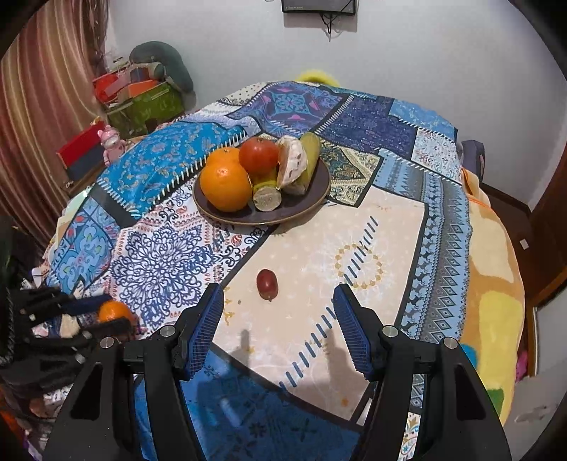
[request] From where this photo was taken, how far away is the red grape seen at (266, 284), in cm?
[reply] The camera sees the red grape seen at (266, 284) at a depth of 19.5 cm.
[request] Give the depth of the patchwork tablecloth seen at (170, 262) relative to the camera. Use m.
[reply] Measured from the camera, the patchwork tablecloth seen at (170, 262) is 0.231 m away.
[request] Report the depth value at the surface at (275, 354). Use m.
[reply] In camera coordinates, the surface at (275, 354) has a depth of 0.162 m.
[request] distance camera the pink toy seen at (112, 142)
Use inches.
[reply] The estimated depth of the pink toy seen at (112, 142) from the camera is 26.4 in.
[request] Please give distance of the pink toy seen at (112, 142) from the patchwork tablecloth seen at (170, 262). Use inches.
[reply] Measured in 3D, the distance from the pink toy seen at (112, 142) to the patchwork tablecloth seen at (170, 262) is 33.0 in.
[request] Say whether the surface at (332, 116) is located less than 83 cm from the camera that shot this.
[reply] yes
